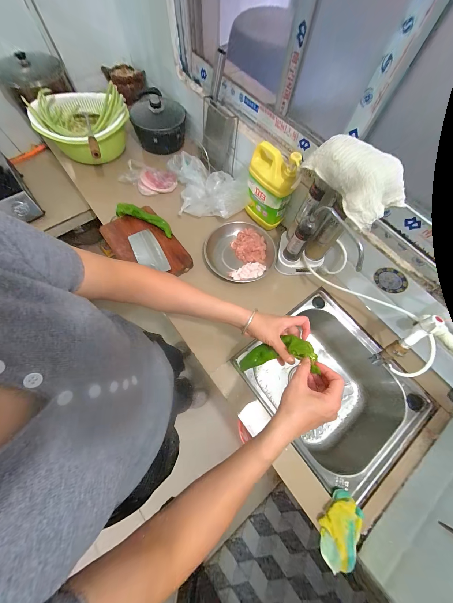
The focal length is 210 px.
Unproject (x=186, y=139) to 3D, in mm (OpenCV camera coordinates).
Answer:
(-156, -631, 810)

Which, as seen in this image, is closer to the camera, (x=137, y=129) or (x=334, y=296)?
(x=334, y=296)

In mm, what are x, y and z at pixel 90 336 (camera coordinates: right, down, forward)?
(-138, 36, 211)

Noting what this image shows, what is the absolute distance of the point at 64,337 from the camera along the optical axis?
191mm

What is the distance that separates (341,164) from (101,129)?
0.770 meters

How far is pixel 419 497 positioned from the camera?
434 millimetres

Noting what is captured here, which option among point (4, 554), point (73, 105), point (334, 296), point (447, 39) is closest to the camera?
point (4, 554)

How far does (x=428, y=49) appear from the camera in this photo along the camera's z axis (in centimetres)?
32.9

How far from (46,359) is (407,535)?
2.198 ft

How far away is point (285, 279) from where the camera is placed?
669mm

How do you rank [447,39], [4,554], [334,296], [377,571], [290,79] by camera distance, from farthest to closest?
1. [334,296]
2. [290,79]
3. [377,571]
4. [447,39]
5. [4,554]

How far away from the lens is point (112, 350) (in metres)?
0.232

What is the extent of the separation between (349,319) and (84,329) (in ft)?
2.247

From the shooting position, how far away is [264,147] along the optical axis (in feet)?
1.816

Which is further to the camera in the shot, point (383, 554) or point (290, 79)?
point (290, 79)

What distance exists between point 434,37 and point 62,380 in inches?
26.47

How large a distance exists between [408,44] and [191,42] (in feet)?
2.538

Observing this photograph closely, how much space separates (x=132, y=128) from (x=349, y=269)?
3.159ft

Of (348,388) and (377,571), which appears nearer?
(377,571)

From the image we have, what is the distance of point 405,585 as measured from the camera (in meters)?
0.341

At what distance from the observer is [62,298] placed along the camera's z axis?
20.9cm

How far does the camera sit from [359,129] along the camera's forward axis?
1.428ft

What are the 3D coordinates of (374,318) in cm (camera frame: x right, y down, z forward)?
(44.0, 5.0, 61.7)
